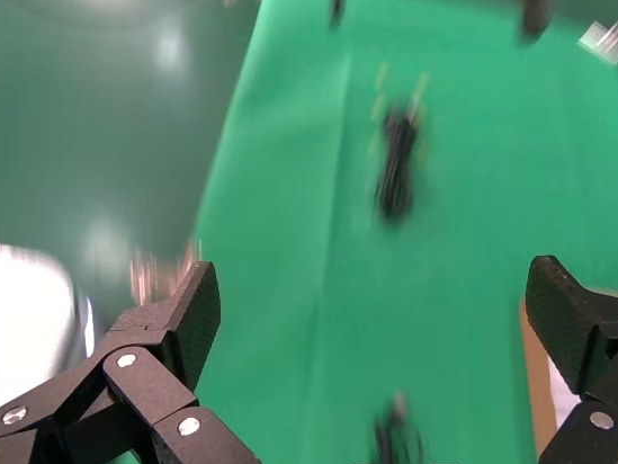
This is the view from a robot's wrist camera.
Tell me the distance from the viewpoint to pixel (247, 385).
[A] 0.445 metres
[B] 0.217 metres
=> A
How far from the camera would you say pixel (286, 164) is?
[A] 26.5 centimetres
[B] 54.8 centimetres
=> B
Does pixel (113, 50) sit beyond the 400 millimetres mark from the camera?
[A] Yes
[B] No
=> A
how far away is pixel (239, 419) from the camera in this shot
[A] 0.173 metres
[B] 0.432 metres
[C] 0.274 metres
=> B
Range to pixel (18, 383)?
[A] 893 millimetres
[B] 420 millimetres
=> B
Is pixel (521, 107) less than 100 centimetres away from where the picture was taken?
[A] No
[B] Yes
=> B
